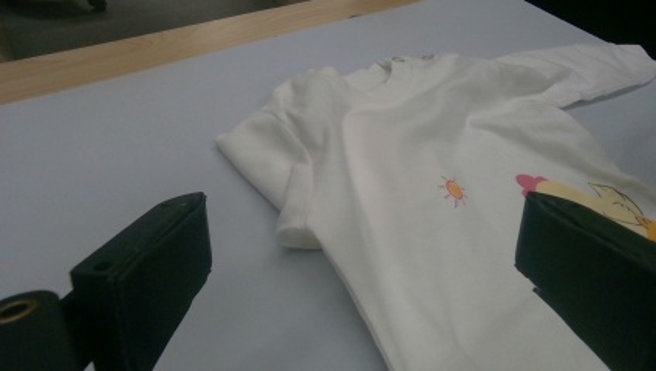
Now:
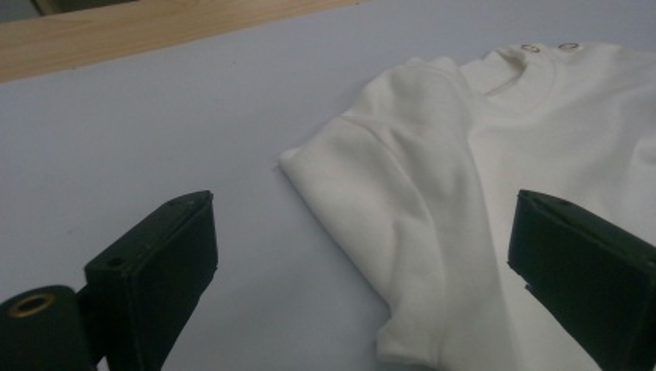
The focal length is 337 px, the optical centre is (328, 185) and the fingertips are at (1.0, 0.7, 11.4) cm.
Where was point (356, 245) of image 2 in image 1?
[266, 185]
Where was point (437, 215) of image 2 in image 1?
[313, 158]
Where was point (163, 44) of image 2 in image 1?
[125, 73]
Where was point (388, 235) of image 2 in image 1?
[285, 175]
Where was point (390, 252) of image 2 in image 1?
[285, 183]
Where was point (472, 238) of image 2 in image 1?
[330, 163]
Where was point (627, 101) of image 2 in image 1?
[462, 89]
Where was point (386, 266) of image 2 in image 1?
[281, 190]
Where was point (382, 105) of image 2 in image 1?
[285, 100]
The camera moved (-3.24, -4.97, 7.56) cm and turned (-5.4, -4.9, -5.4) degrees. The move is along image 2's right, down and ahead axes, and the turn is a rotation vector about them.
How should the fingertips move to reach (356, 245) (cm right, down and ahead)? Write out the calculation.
Match in image 1: (266, 185)
Lens distortion: small
Without the rotation = (266, 185) rotated by (5.4, 4.9, 5.4) degrees = (297, 149)
Shift in y = 149 − 245 = -96 px
Pixels from centre = 149 − 185 = -36 px
Depth = (focal length × move down − pixels from centre × move ahead) ÷ shift = (337 × (-4.97) − (-36) × 7.56) ÷ (-96) = (-1674.89 − (-272.16)) ÷ (-96) = -1402.73 ÷ (-96) = 14.6 cm
Right of the camera = (x − centre x) × depth ÷ focal length = (356 − 328) × 14.6 ÷ 337 = 1.2 cm
Down from the camera = (y − centre y) × depth ÷ focal length = (245 − 185) × 14.6 ÷ 337 = 2.6 cm
From the fingertips = (right, down, depth) − fingertips = (1.2, 2.6, 14.6) − (1.0, 0.7, 11.4) = (0.2, 1.9, 3.2) cm
Would closing now pinch that exact spot? no
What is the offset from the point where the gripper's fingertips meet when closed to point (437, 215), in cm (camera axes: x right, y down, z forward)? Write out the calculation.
Match in image 1: (313, 158)
Lens distortion: small
Without the rotation = (313, 158) rotated by (5.4, 4.9, 5.4) degrees = (346, 126)
Shift in x = 346 − 437 = -91 px
Pixels from centre = 346 − 328 = 18 px
Depth = (focal length × move right − pixels from centre × move ahead) ÷ shift = (337 × (-3.24) − 18 × 7.56) ÷ (-91) = (-1091.88 − 136.08) ÷ (-91) = -1227.96 ÷ (-91) = 13.5 cm
Right of the camera = (x − centre x) × depth ÷ focal length = (437 − 328) × 13.5 ÷ 337 = 4.4 cm
Down from the camera = (y − centre y) × depth ÷ focal length = (215 − 185) × 13.5 ÷ 337 = 1.2 cm
From the fingertips = (right, down, depth) − fingertips = (4.4, 1.2, 13.5) − (1.0, 0.7, 11.4) = (3.4, 0.5, 2.1) cm
Would closing now pinch that exact spot? no
